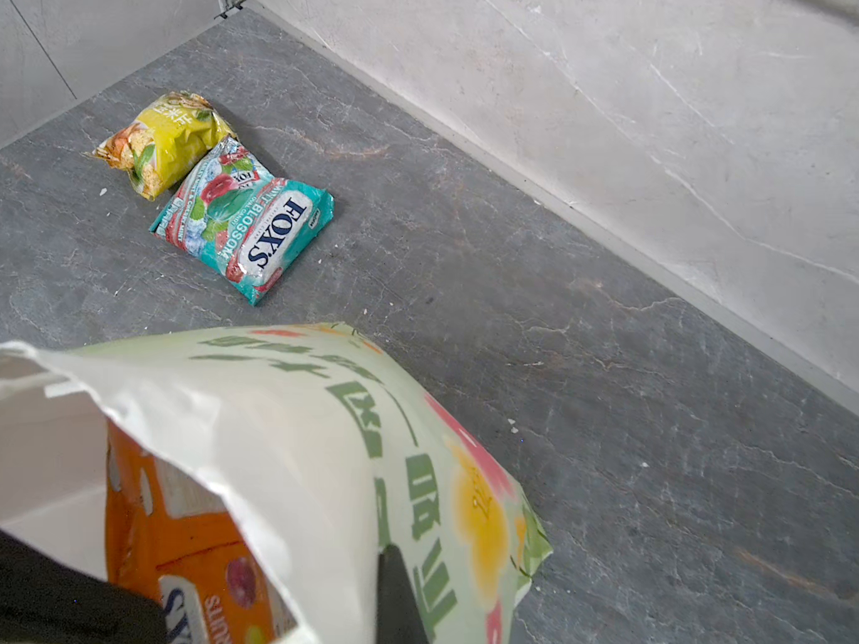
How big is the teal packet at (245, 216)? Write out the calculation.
Real size ~ 13.9 cm
Edge pixels: (189, 175), (298, 254)
Size in the image = sqrt((298 - 189)**2 + (254 - 175)**2) = 135 px
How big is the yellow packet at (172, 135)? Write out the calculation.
Real size ~ 10.7 cm
Edge pixels: (128, 171), (210, 106)
Size in the image = sqrt((210 - 128)**2 + (171 - 106)**2) = 105 px
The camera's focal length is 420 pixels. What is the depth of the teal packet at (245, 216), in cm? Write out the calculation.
Depth = focal length * real size / size in the image = 420 * 13.9 / 135 = 43.2 cm
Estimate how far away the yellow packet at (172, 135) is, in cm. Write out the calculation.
Depth = focal length * real size / size in the image = 420 * 10.7 / 105 = 42.8 cm
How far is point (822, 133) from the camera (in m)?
0.290
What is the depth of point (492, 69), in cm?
43.8
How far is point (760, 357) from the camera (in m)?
0.380
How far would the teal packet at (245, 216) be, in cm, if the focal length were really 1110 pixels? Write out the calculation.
Depth = focal length * real size / size in the image = 1110 * 13.9 / 135 = 114.3 cm
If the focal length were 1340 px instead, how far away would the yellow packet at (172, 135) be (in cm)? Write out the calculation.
Depth = focal length * real size / size in the image = 1340 * 10.7 / 105 = 136.6 cm
